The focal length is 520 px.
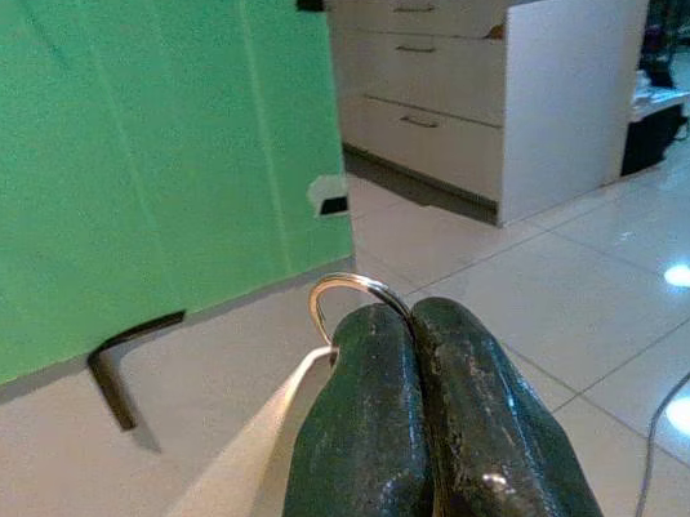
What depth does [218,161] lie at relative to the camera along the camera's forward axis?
18.23 inches

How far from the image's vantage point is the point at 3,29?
35.9 centimetres

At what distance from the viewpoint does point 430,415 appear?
68mm

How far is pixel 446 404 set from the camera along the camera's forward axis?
0.07 m

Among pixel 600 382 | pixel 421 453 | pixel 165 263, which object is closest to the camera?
pixel 421 453

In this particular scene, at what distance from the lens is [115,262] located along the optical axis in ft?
1.48

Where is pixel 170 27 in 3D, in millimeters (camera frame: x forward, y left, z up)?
(407, 132, 176)

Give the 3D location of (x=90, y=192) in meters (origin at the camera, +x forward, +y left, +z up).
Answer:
(0.422, 0.200, 0.052)

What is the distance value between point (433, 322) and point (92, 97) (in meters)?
0.40

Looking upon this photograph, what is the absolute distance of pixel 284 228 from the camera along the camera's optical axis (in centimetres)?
52.1

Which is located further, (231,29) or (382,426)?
(231,29)

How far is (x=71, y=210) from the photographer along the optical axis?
1.379 ft

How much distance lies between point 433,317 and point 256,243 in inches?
17.37

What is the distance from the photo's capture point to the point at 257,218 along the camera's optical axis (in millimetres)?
503

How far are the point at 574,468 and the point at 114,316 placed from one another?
47.0 centimetres

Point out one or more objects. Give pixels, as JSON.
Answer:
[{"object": "key ring", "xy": [341, 293]}]

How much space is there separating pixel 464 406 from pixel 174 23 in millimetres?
421

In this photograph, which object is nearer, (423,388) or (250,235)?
(423,388)
